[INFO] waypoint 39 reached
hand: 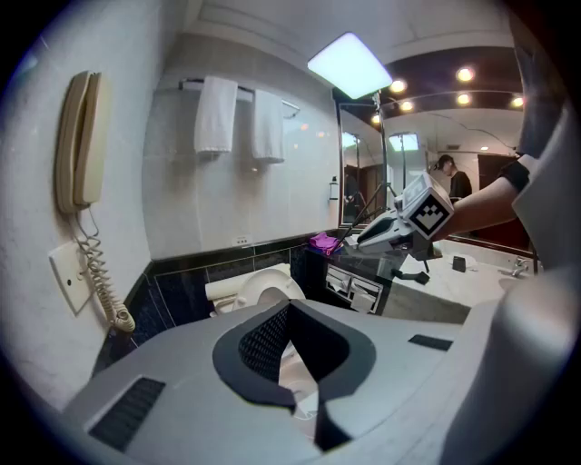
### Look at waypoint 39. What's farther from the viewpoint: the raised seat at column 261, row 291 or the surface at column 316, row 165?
The surface at column 316, row 165.

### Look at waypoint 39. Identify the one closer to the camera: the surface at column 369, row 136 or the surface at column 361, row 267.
The surface at column 361, row 267.

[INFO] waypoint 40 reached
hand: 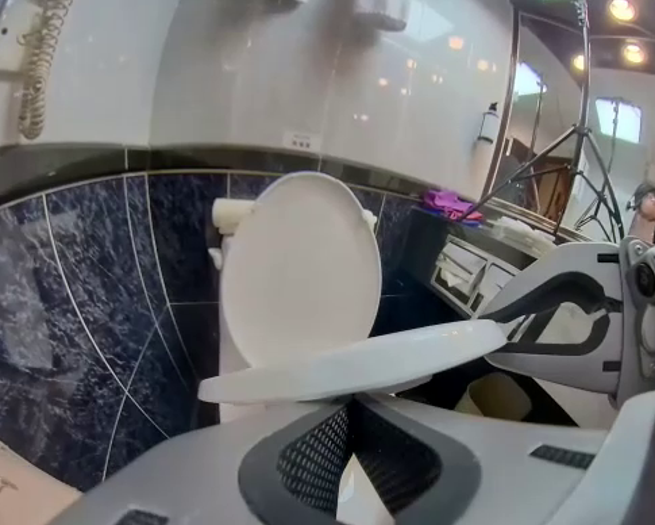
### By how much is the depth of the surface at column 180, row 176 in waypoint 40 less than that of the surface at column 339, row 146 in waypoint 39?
0.470 meters.

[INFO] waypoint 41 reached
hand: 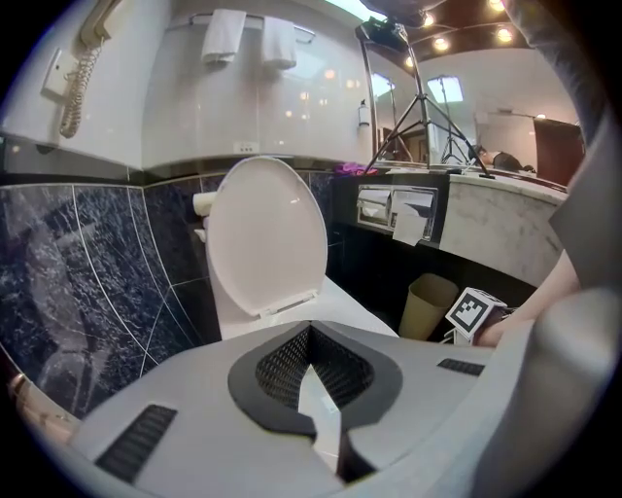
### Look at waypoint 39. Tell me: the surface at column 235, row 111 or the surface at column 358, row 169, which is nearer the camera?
The surface at column 235, row 111.

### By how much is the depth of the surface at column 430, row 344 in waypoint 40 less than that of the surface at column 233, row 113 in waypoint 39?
0.344 meters.

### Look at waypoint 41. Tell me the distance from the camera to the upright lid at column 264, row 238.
0.407 meters.

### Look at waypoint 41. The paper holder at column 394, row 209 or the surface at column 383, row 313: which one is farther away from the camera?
The surface at column 383, row 313.

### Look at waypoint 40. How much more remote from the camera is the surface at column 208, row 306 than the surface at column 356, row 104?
0.134 meters.

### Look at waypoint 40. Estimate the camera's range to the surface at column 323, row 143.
0.537 meters.

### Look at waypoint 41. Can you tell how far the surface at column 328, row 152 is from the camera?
0.666 meters.

